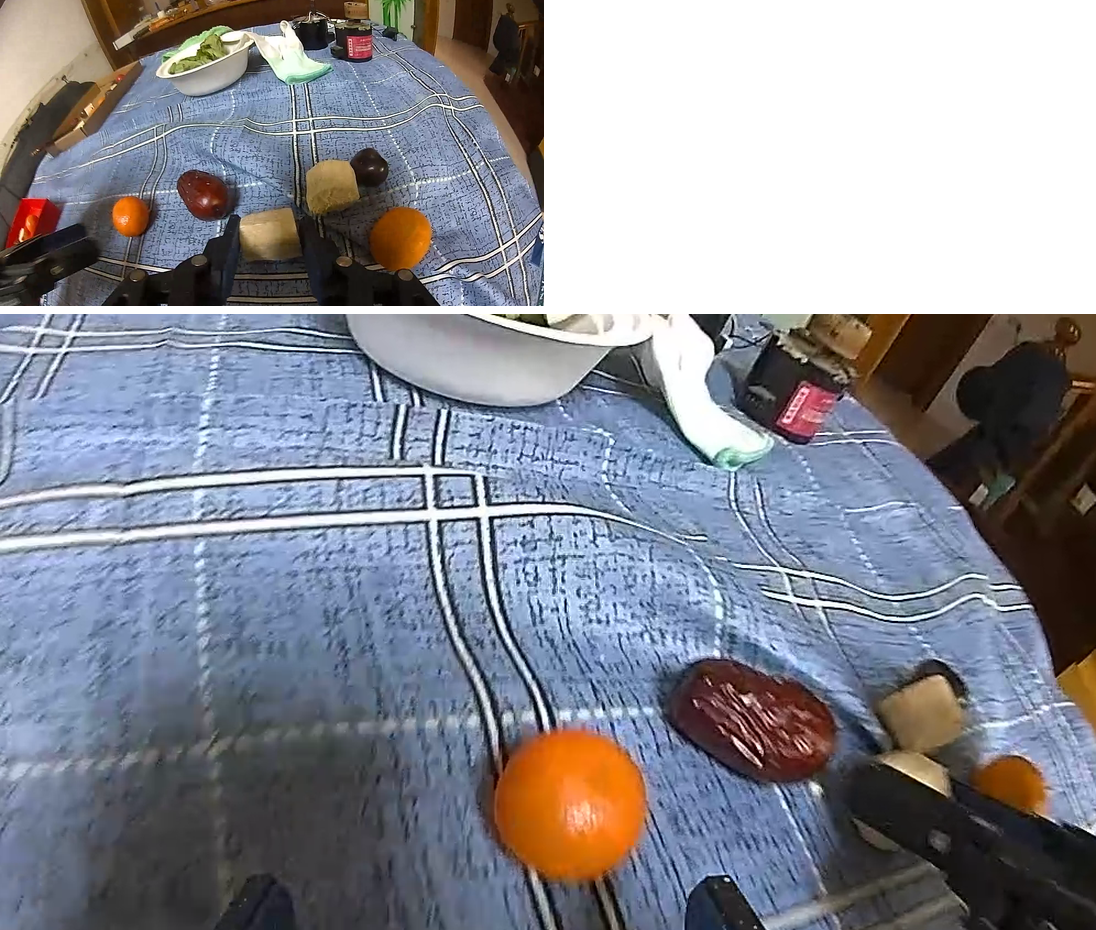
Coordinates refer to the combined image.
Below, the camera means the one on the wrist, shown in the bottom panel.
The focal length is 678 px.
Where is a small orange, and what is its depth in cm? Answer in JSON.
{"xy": [571, 805], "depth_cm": 13.8}
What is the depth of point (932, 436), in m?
3.282
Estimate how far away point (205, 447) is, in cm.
20.0
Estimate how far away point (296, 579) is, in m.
0.181
